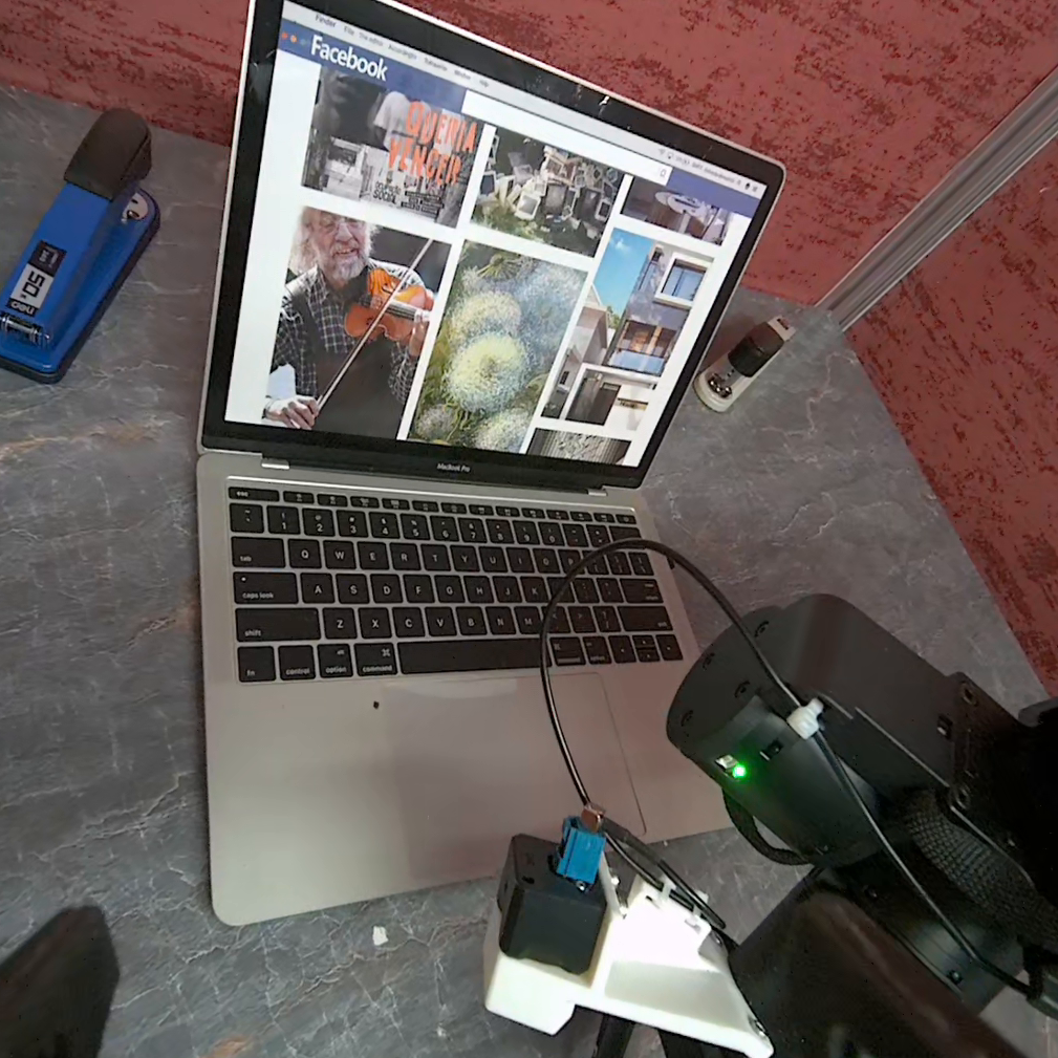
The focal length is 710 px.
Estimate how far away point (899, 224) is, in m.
0.775
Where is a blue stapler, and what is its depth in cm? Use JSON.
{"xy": [91, 237], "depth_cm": 36.4}
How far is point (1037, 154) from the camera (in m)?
0.687
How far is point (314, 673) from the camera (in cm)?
34.1
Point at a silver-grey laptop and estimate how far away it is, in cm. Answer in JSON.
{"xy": [490, 237], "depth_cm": 36.4}
